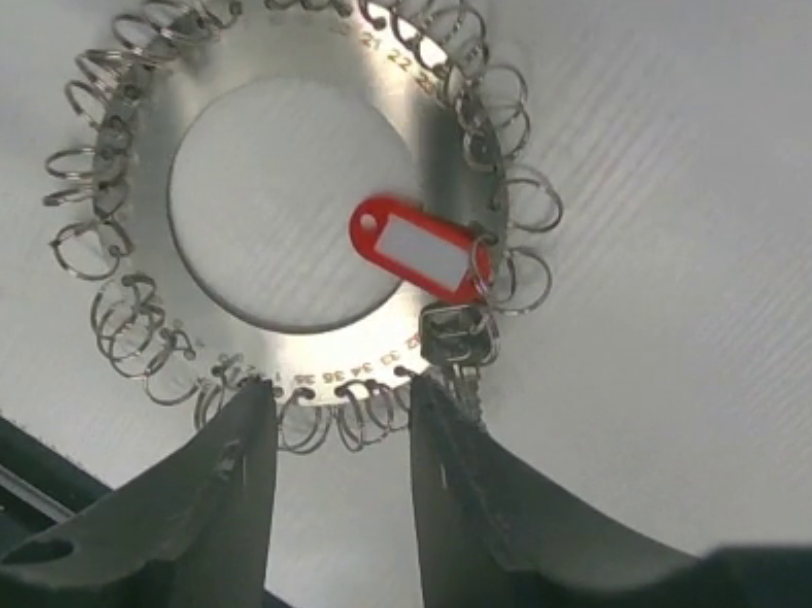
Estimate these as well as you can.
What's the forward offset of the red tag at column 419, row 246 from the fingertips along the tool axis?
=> 9.7 cm
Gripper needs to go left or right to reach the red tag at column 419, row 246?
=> right
